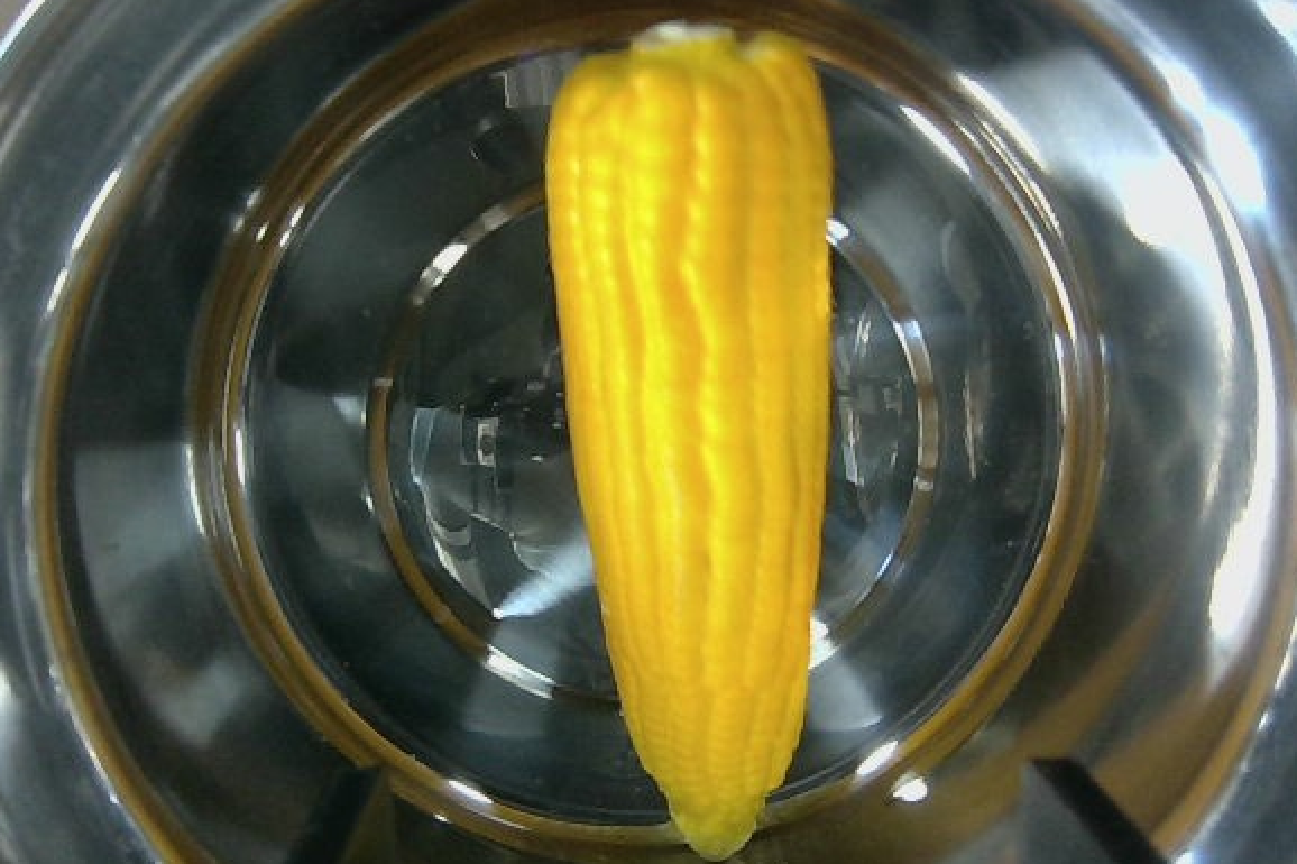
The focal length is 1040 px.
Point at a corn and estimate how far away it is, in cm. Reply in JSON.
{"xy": [687, 162], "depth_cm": 17.1}
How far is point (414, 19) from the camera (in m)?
0.180
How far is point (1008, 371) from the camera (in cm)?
23.0
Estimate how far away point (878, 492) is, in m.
0.255
